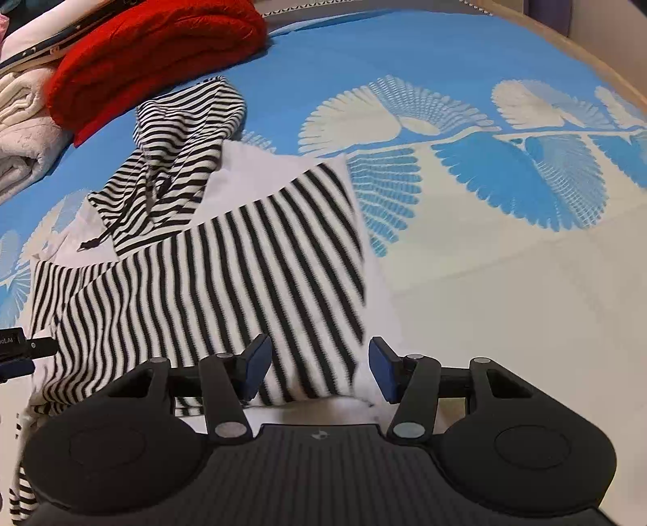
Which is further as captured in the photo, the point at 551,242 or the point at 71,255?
the point at 71,255

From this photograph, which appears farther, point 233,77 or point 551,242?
point 233,77

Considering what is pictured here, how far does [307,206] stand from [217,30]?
51.3 centimetres

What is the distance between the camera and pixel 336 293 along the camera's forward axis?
0.730ft

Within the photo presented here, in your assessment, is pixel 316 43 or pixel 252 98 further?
pixel 316 43

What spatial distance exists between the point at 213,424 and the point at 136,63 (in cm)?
73.1

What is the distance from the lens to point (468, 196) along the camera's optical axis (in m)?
0.267

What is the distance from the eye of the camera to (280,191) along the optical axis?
0.289 meters

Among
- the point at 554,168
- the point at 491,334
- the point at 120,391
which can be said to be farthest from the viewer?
the point at 554,168

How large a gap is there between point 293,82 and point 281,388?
0.472m

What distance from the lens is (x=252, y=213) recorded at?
281 mm

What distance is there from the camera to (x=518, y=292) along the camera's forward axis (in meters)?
0.211

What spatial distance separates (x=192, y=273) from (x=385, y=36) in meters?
0.639

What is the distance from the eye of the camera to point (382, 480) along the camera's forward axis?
0.141 feet

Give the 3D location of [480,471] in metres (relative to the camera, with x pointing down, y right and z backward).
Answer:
(0.037, 0.029, -0.041)

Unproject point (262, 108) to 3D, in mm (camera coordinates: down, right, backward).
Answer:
(-251, -90, -410)

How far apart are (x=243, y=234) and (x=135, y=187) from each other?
0.191 metres

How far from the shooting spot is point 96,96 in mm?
471

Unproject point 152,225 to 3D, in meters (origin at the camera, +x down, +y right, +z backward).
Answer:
(-0.052, -0.191, -0.302)

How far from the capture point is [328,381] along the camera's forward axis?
7.51 inches

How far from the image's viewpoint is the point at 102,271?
11.08 inches

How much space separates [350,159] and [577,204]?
0.269 meters

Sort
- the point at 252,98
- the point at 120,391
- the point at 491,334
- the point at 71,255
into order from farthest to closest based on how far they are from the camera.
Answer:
the point at 252,98, the point at 71,255, the point at 491,334, the point at 120,391
